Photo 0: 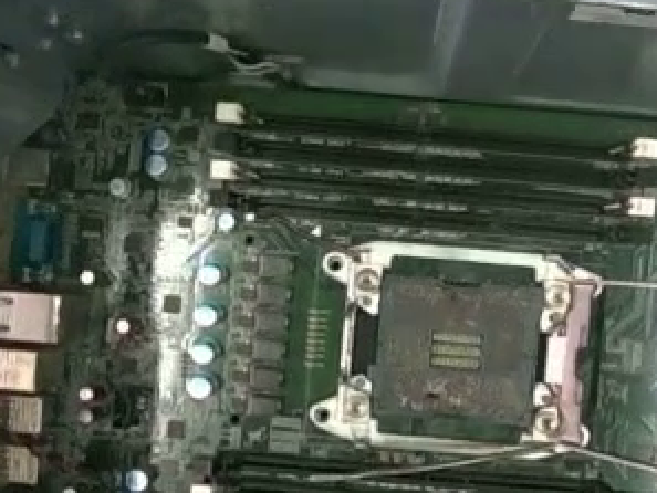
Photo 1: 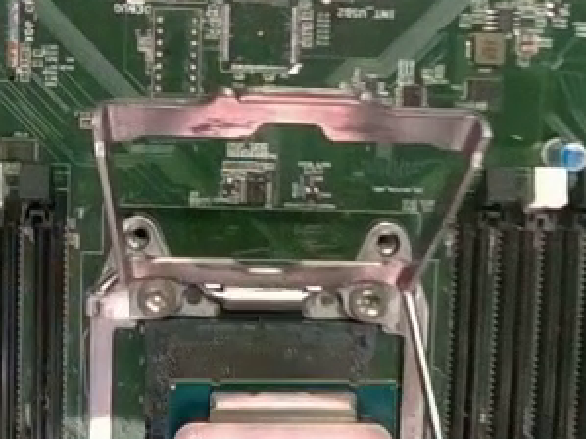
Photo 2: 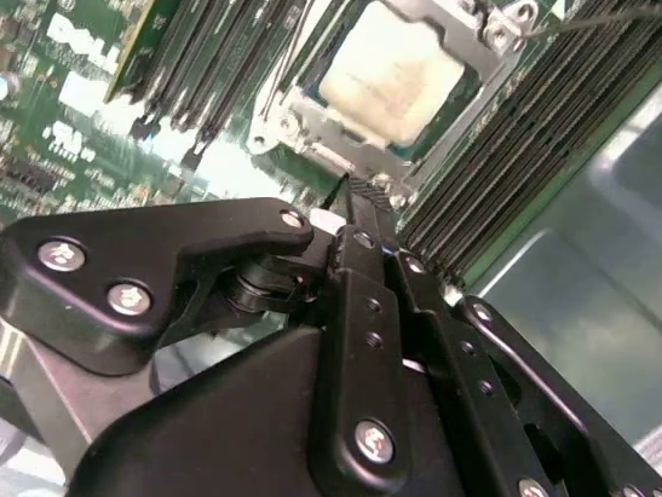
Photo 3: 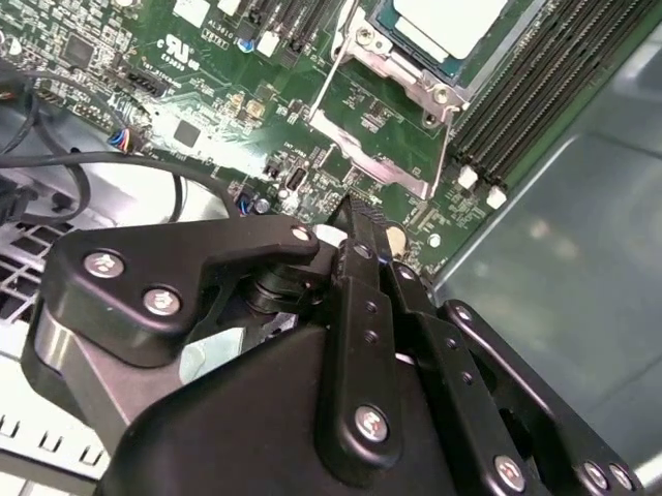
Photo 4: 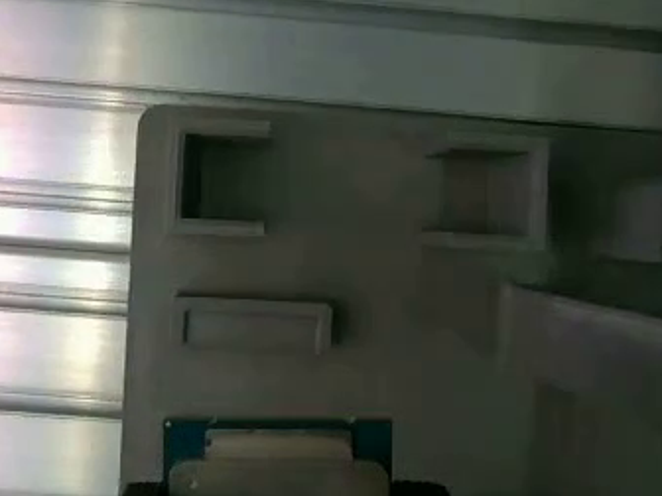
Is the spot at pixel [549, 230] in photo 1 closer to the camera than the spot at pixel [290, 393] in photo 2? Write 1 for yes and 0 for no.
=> 0
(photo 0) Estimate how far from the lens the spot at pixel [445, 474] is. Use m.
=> 0.319 m
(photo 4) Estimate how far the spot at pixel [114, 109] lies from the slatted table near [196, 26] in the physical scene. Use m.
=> 0.044 m
